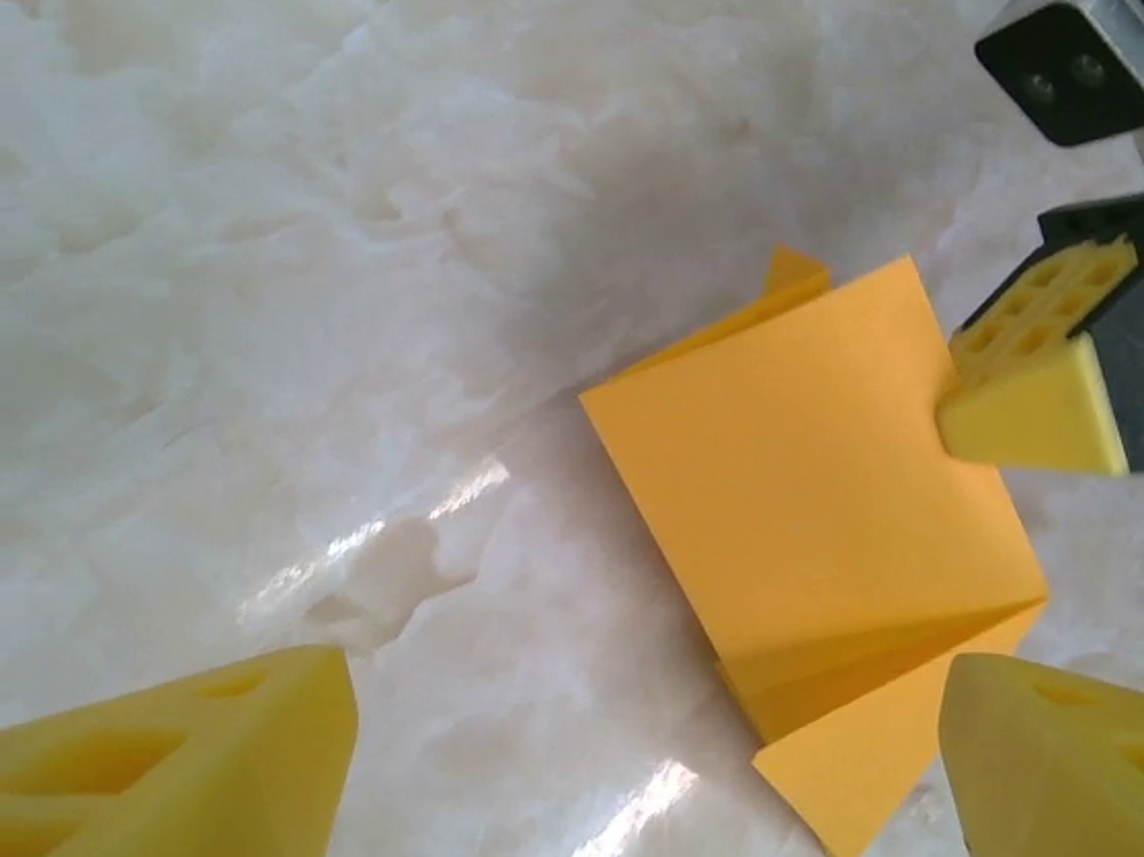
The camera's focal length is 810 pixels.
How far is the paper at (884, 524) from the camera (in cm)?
20.9
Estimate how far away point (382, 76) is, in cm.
25.2
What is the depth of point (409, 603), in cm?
22.3
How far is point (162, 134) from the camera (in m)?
0.216
